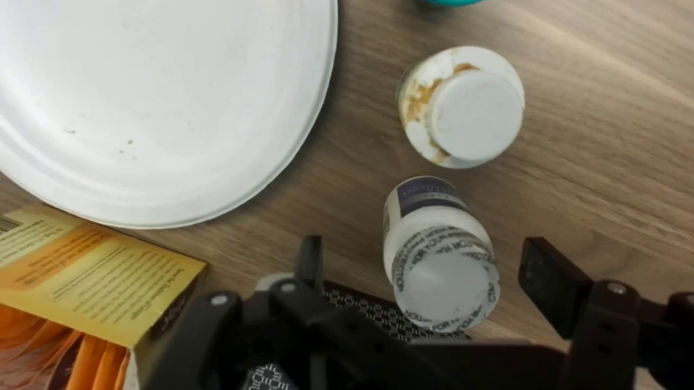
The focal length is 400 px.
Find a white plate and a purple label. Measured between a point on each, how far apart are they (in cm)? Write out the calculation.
White plate: at (162, 91), depth ≈ 21.8 cm
Purple label: at (425, 191), depth ≈ 18.9 cm
Offset in the image plane ≈ 14.9 cm
Depth offset = 21.8 - 18.9 = 2.9 cm
Straight-line distance = sqrt(offset in the image plane^2 + depth offset^2) = sqrt(14.9^2 + 2.9^2) = 15.2 cm
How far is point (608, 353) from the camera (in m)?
0.083
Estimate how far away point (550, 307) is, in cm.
13.7
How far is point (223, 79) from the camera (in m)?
0.214
